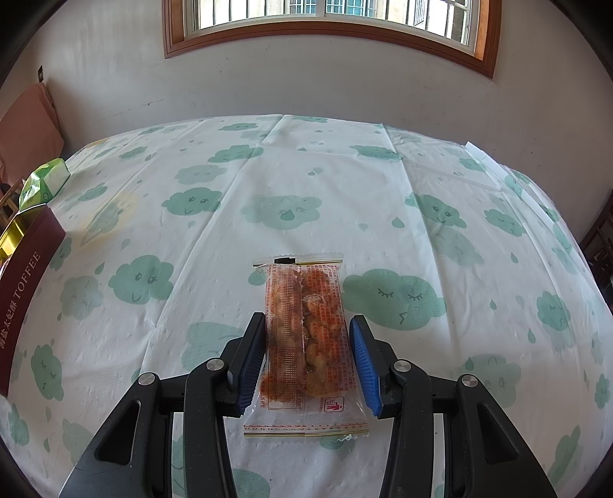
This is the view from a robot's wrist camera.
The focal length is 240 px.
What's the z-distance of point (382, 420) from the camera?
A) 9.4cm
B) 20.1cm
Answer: A)
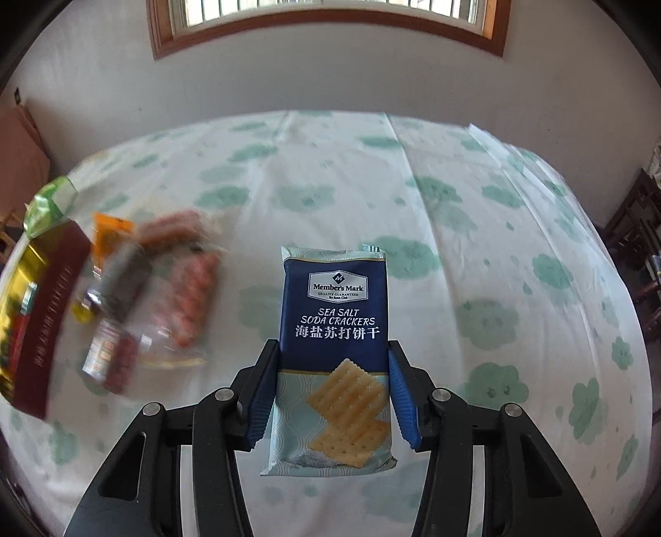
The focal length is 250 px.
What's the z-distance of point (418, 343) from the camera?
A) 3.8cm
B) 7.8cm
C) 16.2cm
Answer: C)
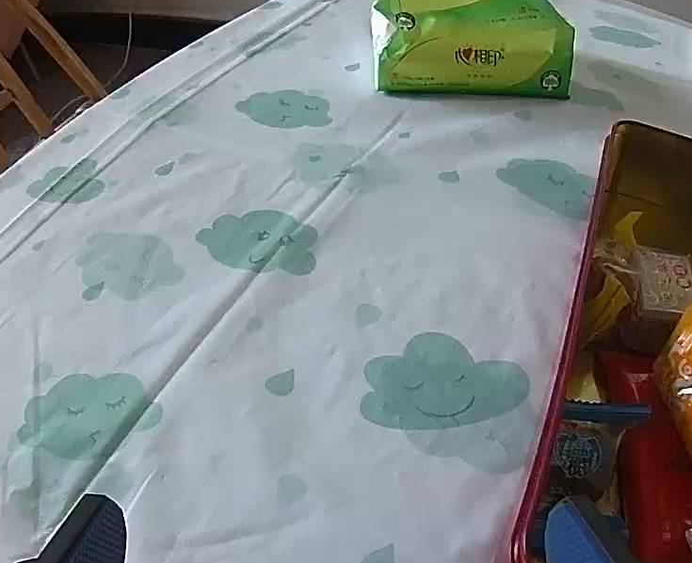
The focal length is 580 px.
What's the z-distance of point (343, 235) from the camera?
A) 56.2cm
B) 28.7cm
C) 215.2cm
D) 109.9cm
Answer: B)
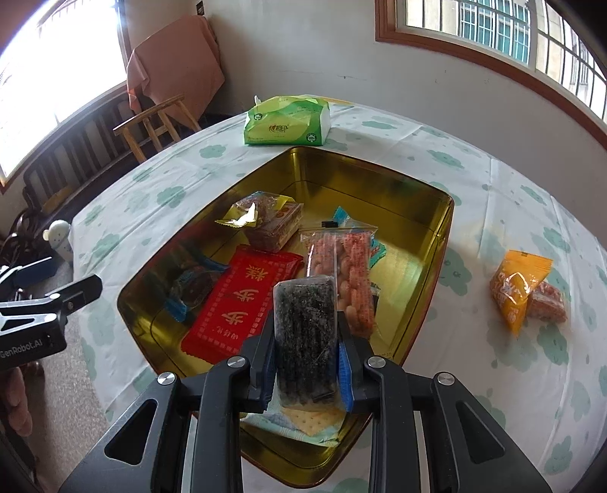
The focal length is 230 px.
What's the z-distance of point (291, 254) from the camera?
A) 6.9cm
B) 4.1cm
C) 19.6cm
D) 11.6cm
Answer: C)
